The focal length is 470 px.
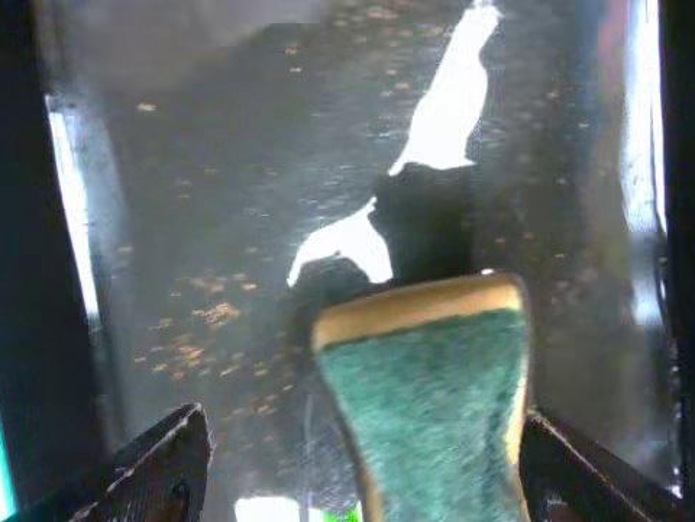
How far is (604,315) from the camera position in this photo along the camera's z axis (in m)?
0.132

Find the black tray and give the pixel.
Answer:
(193,173)

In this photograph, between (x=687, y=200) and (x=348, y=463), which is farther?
(x=348, y=463)

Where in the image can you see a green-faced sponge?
(432, 392)

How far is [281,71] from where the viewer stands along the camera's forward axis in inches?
5.30

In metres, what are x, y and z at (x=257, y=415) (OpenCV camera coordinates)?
(-0.028, 0.048, 0.148)

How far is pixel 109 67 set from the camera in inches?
5.48

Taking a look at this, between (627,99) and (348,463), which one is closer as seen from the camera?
(627,99)

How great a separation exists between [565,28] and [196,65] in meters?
0.104

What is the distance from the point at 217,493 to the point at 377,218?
0.102m

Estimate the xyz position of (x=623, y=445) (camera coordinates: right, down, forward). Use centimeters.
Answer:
(8.2, 5.5, 13.6)

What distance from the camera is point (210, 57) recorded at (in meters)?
0.136

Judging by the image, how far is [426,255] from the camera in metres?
0.136

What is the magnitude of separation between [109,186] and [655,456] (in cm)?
18.1

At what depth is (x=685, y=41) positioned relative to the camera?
0.110 meters

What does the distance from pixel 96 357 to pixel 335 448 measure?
8.1 centimetres

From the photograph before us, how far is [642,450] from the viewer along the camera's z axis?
0.134 metres

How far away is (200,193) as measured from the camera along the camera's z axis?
0.141 m
